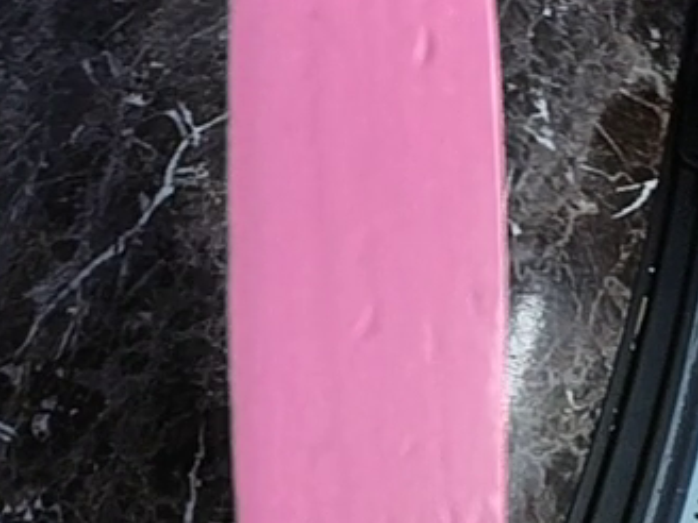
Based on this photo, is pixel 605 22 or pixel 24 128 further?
pixel 605 22

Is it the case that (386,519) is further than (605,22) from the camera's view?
No

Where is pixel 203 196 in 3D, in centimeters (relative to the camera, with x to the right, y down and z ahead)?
(-9.4, -4.1, 46.6)

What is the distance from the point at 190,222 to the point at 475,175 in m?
0.421

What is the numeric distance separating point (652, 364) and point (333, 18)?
499mm

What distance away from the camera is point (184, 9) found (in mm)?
501

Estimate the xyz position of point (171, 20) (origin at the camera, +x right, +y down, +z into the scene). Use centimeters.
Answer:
(-12.9, -17.3, 49.8)

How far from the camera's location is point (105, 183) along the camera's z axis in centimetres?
45.5

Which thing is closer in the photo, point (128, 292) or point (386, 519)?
point (386, 519)

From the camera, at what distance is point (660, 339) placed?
1.635ft

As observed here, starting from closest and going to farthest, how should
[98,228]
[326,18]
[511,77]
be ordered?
[326,18], [98,228], [511,77]

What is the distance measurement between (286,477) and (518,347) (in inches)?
17.41

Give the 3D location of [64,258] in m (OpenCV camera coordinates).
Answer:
(-0.178, 0.000, 0.437)

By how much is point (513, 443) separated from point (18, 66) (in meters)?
0.423

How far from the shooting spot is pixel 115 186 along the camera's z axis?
45.6 centimetres

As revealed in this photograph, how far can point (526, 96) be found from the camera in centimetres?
53.7

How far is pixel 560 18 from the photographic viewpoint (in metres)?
0.567

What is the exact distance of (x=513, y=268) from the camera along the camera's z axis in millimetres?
493

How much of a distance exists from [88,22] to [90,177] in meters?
0.122

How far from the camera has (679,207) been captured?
0.535 meters

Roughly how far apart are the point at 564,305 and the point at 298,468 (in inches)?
18.34

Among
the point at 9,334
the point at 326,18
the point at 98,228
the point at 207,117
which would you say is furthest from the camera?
the point at 207,117

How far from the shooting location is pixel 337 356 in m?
0.053
